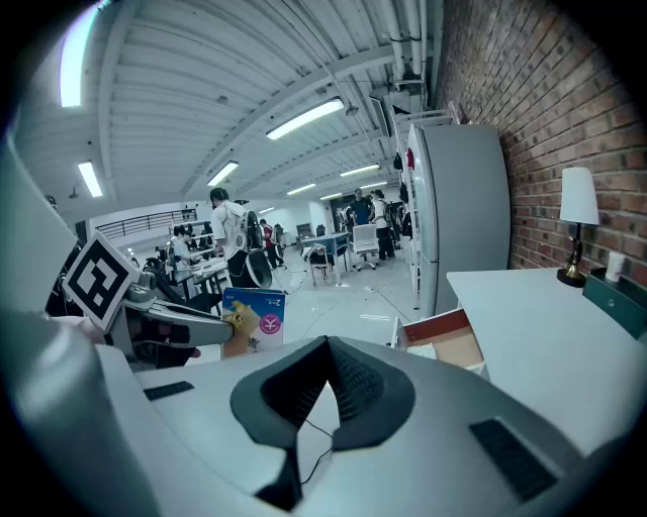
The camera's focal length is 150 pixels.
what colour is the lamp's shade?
White
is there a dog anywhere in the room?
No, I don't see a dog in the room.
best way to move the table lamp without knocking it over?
Grip it by the dark stem near the base and keep it upright, avoiding the shade.
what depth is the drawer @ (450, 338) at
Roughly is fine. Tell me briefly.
Maybe 89 centimeters.
